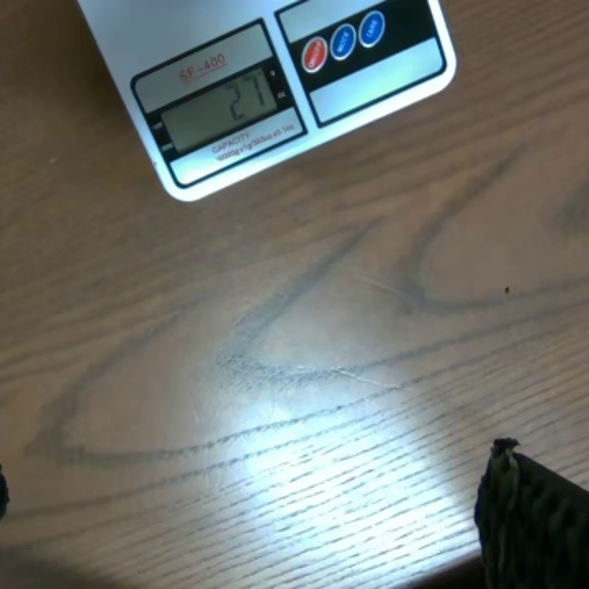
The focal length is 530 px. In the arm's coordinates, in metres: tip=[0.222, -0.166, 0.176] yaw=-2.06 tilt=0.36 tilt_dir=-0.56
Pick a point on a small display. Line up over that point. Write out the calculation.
Small display: pixel (236, 103)
Where the gripper would land: (234, 326)
Offset right in the picture ≈ 0.000 m
Offset up in the picture ≈ 0.108 m
Picture right, in the arm's axes = (cos(yaw), sin(yaw)) = (cos(-2.06), sin(-2.06)) = (-0.470, -0.883)
Picture up, in the arm's axes = (-sin(yaw), cos(yaw)) = (0.883, -0.470)
Move = offset right × picture right + offset up × picture up = 0.000 × (-0.470, -0.883) + 0.108 × (0.883, -0.470) = (0.095, -0.051) m
New position = tip + move = (0.222, -0.166) + (0.095, -0.051) = (0.317, -0.217) m
Distance to move = √(0.095² + (-0.051)²) = 0.108 m
Lined up already (within 0.02 m)? 0.108 ≥ 0.02, so no
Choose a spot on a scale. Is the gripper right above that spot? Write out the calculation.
Scale: pixel (251, 76)
Where the gripper would land: (234, 326)
Offset right in the picture ≈ 0.006 m
Offset up in the picture ≈ 0.120 m
Picture right, in the arm's axes = (cos(yaw), sin(yaw)) = (cos(-2.06), sin(-2.06)) = (-0.470, -0.883)
Picture up, in the arm's axes = (-sin(yaw), cos(yaw)) = (0.883, -0.470)
Move = offset right × picture right + offset up × picture up = 0.006 × (-0.470, -0.883) + 0.120 × (0.883, -0.470) = (0.103, -0.062) m
New position = tip + move = (0.222, -0.166) + (0.103, -0.062) = (0.325, -0.228) m
Distance to move = √(0.103² + (-0.062)²) = 0.120 m
Lined up (within 0.02 m)? 0.120 ≥ 0.02, so no
